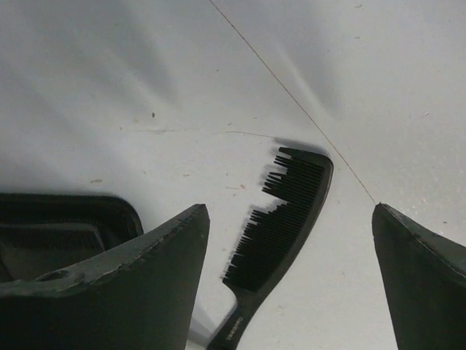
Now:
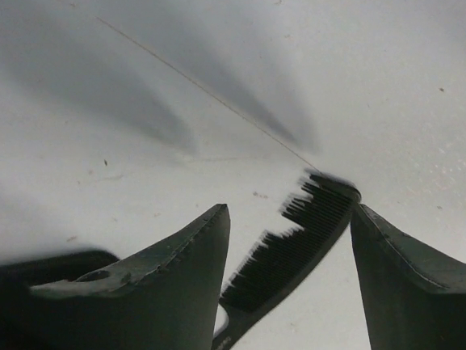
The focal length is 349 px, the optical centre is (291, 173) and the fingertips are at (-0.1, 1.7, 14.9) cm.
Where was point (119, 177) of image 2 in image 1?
[162, 131]
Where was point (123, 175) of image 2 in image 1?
[166, 130]
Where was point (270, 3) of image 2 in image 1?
[352, 5]
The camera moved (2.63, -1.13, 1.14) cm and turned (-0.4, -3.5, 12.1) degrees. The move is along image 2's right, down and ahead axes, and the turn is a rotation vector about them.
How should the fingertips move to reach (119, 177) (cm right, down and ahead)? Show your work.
Match in image 1: (162, 131)
Lens distortion: small
Corrected for the turn = (162, 131) rotated by (0.4, 3.5, -12.1) degrees = (179, 155)
Parallax in x = 179 - 119 = 60 px
Pixels from centre = 179 - 291 = -112 px
Depth = (focal length * move right - pixels from centre * move ahead) / parallax = (349 * 2.63 - (-112) * 1.14) / 60 = (917.87 - (-127.68)) / 60 = 1045.55 / 60 = 17.4 cm
Right of the camera = (x - centre x) * depth / focal length = (119 - 291) * 17.4 / 349 = -8.6 cm
Down from the camera = (y - centre y) * depth / focal length = (177 - 173) * 17.4 / 349 = 0.2 cm
Offset = (right, down, depth) - fingertips = (-8.6, 0.2, 17.4) - (-0.1, 1.7, 14.9) = (-8.5, -1.5, 2.5) cm
Between the fingers? no
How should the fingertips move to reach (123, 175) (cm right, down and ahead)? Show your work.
Match in image 1: (166, 130)
Lens distortion: small
Corrected for the turn = (166, 130) rotated by (0.4, 3.5, -12.1) degrees = (183, 153)
Parallax in x = 183 - 123 = 60 px
Pixels from centre = 183 - 291 = -108 px
Depth = (focal length * move right - pixels from centre * move ahead) / parallax = (349 * 2.63 - (-108) * 1.14) / 60 = (917.87 - (-123.12)) / 60 = 1040.99 / 60 = 17.3 cm
Right of the camera = (x - centre x) * depth / focal length = (123 - 291) * 17.3 / 349 = -8.3 cm
Down from the camera = (y - centre y) * depth / focal length = (175 - 173) * 17.3 / 349 = 0.1 cm
Offset = (right, down, depth) - fingertips = (-8.3, 0.1, 17.3) - (-0.1, 1.7, 14.9) = (-8.2, -1.6, 2.4) cm
Between the fingers? no
